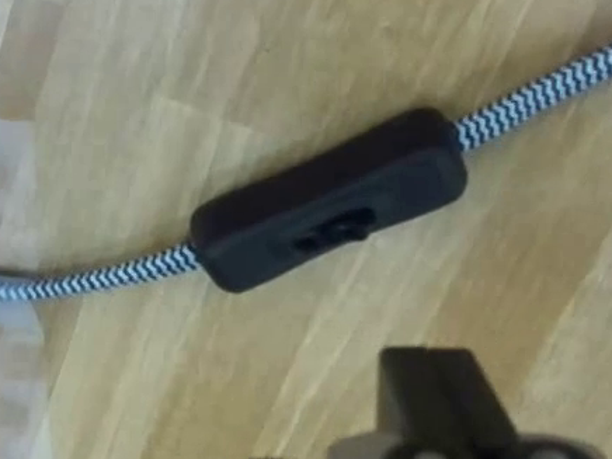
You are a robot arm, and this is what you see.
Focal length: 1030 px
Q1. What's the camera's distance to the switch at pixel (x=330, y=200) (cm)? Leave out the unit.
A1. 20.5

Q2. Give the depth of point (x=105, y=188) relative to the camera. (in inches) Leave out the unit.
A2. 8.8

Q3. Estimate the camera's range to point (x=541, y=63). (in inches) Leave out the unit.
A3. 8.4

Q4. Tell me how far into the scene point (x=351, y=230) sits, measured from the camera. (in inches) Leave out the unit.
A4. 8.1

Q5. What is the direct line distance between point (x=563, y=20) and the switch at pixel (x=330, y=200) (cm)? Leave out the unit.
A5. 5.9

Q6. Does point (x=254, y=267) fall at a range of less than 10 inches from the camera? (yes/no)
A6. Yes

